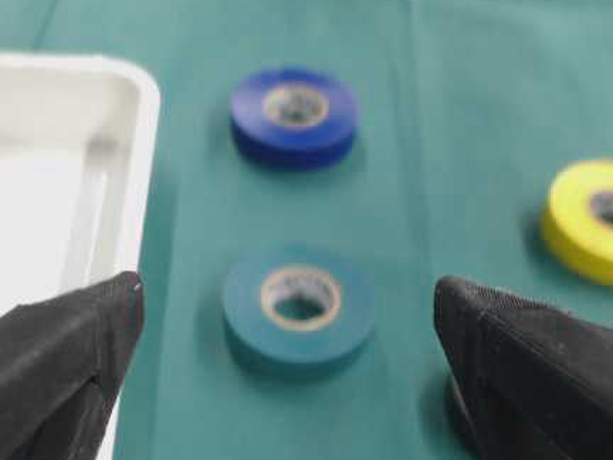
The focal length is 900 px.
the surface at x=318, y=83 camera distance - 54.0 cm
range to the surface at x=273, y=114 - 51.6 cm
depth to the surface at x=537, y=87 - 59.0 cm
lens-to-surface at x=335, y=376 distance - 41.2 cm
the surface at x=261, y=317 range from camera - 41.1 cm
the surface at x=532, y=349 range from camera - 12.7 cm
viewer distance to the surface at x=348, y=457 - 38.4 cm
